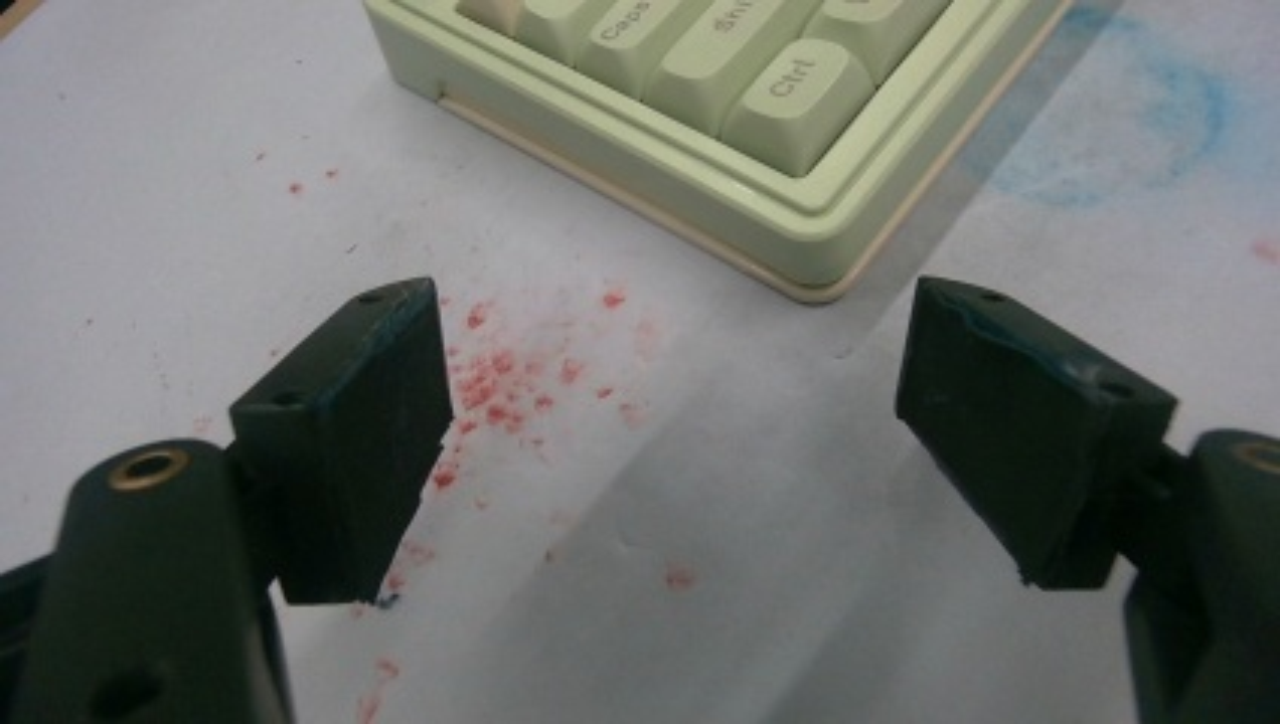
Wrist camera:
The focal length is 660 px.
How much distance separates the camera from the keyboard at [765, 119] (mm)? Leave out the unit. 109
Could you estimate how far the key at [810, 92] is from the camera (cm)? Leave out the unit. 10.8
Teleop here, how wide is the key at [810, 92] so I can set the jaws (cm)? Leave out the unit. 2.2
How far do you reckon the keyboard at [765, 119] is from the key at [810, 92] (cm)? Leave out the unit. 0.9
